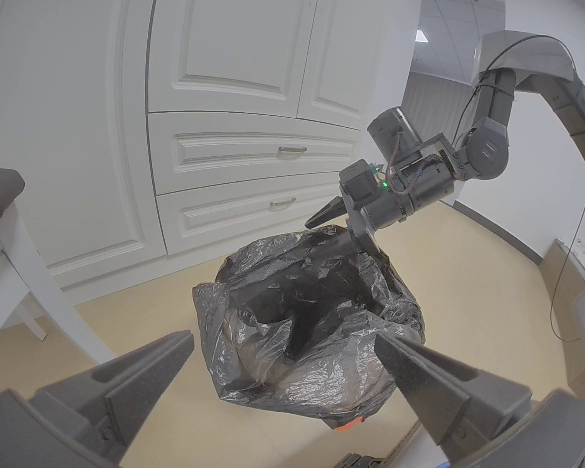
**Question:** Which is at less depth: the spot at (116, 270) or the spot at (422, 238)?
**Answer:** spot at (116, 270)

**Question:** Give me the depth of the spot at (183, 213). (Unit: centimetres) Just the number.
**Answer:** 46.9

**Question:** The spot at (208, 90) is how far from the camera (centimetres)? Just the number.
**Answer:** 35.1

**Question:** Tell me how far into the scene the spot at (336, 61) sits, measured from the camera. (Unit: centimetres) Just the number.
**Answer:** 50.6

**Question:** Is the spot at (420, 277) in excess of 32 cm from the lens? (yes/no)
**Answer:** Yes.

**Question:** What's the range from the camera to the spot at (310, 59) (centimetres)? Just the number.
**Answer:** 45.3

